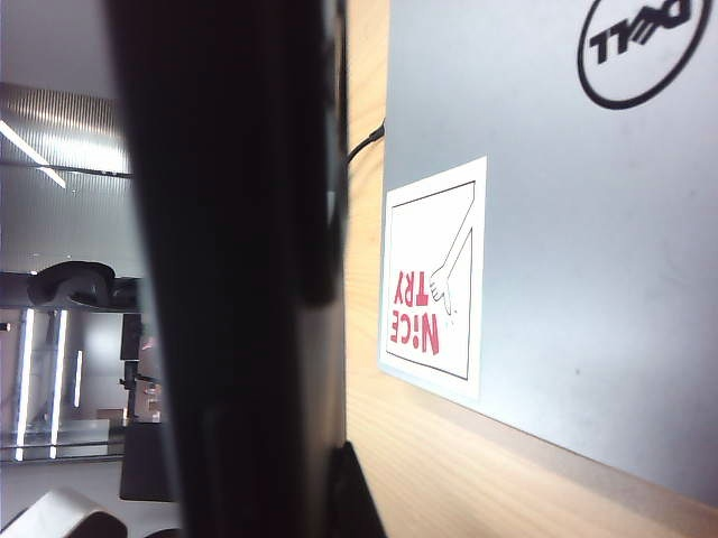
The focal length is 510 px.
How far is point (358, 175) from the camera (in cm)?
38.2
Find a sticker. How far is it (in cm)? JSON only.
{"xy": [430, 342], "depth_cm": 22.2}
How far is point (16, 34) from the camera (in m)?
3.486
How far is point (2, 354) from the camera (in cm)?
441.4
